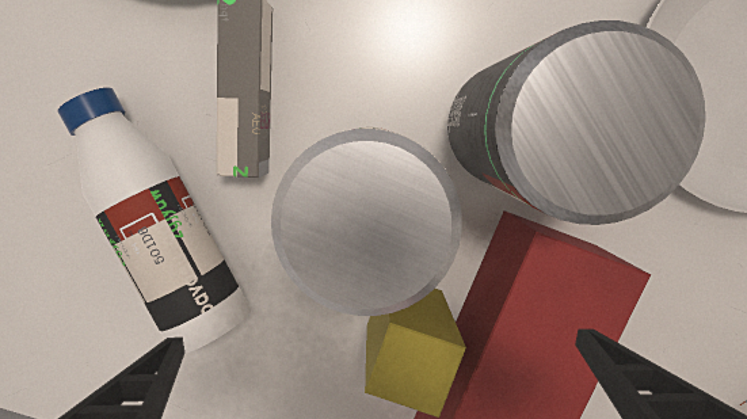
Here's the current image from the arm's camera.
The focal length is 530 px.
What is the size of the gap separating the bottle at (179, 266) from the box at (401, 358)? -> approximately 66 millimetres
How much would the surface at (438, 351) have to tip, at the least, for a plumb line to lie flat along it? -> approximately 90 deg
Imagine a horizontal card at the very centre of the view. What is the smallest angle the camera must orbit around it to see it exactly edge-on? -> approximately 81 deg
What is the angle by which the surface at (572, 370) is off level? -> approximately 0 deg
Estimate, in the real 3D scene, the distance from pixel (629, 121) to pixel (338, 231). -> approximately 100 millimetres
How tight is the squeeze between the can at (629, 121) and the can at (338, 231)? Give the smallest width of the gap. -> approximately 17 millimetres
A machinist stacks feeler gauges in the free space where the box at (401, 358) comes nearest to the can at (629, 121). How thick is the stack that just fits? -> approximately 67 millimetres
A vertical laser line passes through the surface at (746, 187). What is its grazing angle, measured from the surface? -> approximately 64 deg
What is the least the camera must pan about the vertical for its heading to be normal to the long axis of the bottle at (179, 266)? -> approximately 64 deg
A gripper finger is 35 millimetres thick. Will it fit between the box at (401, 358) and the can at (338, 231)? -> no
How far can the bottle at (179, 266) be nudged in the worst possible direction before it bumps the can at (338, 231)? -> approximately 55 millimetres
